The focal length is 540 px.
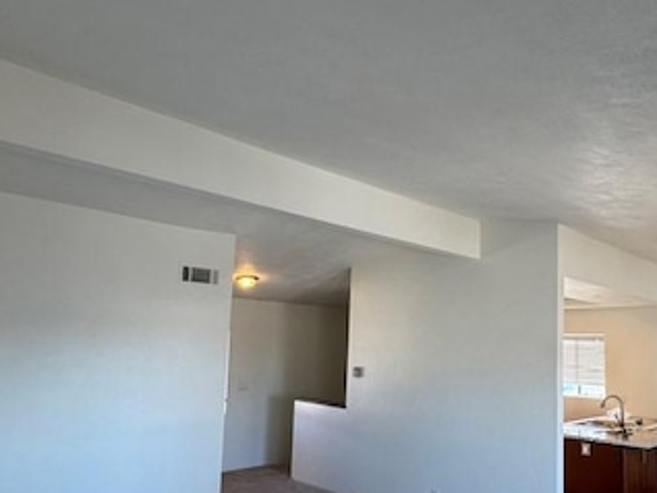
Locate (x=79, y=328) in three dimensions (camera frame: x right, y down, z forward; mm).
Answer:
(-1799, 640, 4208)

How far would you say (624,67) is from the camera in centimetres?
177

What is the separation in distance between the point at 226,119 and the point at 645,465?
499 centimetres

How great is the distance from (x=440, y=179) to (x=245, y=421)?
17.6ft

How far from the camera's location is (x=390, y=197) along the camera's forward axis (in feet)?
13.5

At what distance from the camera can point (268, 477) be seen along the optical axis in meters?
6.81

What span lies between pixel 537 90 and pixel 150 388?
370cm

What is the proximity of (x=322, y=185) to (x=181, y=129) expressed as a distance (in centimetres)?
97

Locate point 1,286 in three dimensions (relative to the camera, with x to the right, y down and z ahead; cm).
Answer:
(-218, 31, 396)

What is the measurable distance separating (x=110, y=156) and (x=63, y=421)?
224 centimetres

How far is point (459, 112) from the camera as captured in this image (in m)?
2.44

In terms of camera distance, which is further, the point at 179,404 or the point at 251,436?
the point at 251,436

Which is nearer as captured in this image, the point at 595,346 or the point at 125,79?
the point at 125,79

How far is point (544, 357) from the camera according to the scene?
4.17 metres

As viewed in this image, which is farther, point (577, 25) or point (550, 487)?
point (550, 487)

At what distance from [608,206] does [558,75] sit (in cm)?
189

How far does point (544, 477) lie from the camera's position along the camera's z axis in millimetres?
3964

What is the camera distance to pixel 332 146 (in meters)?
3.14

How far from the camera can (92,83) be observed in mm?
2723

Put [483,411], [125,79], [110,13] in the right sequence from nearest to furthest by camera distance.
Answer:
[110,13] < [125,79] < [483,411]

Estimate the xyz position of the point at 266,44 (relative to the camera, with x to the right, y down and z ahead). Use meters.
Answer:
(-0.20, -0.72, 2.11)

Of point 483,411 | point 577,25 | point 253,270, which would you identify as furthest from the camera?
point 253,270

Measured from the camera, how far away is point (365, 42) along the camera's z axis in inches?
77.8
